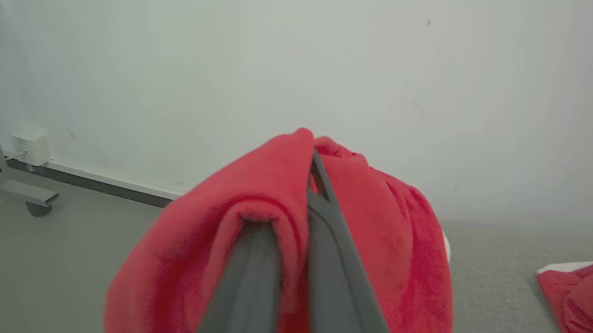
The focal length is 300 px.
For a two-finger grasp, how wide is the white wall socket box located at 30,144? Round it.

10cm

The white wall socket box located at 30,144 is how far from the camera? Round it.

85cm

